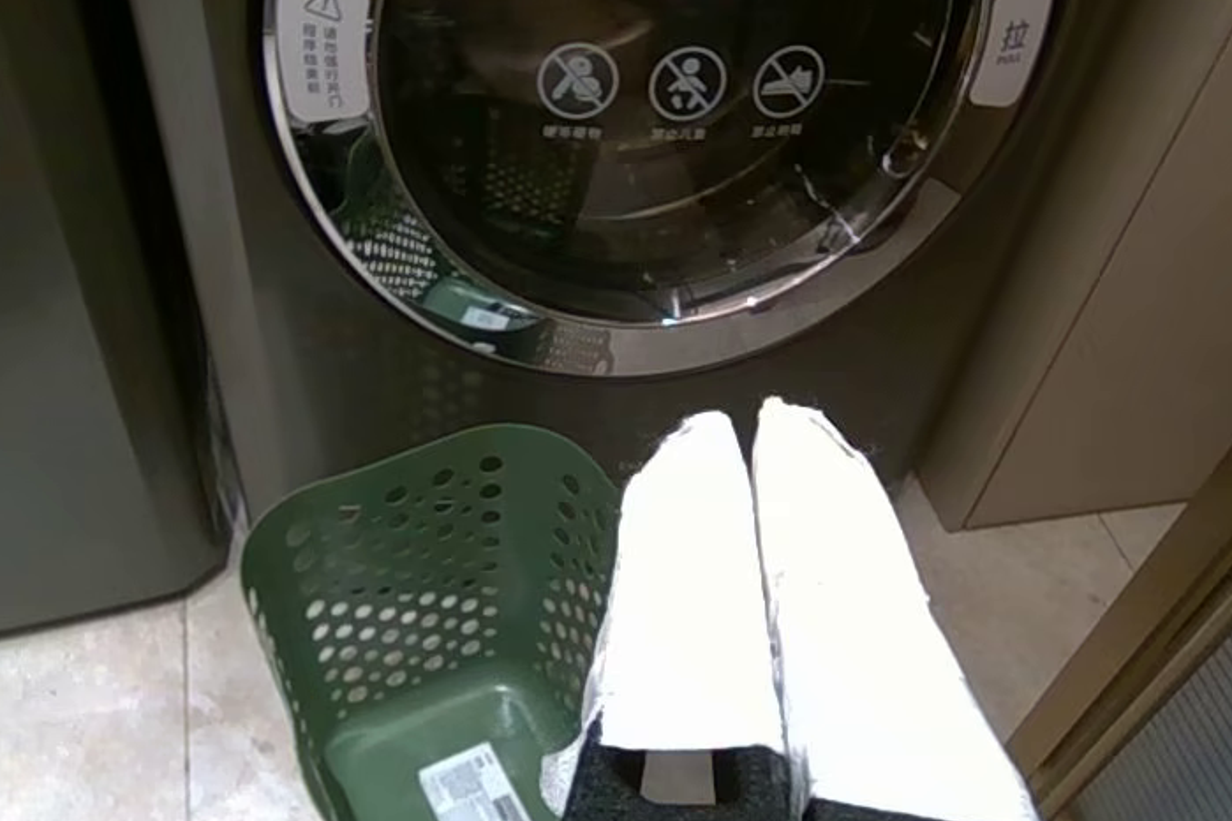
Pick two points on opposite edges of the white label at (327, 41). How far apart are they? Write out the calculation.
Real span ≈ 5.1 cm
Edge pixels: (275, 41), (365, 41)
Span in pixels = 365 - 275 = 90 px
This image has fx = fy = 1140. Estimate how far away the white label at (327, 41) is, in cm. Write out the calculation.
Distance from the camera = focal length * real span / span in pixels = 1140 * 5.1 / 90 = 64.6 cm
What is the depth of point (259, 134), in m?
0.707
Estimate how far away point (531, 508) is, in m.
0.917
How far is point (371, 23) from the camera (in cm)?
66.2
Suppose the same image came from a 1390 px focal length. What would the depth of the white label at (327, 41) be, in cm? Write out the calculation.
Distance from the camera = focal length * real span / span in pixels = 1390 * 5.1 / 90 = 78.8 cm
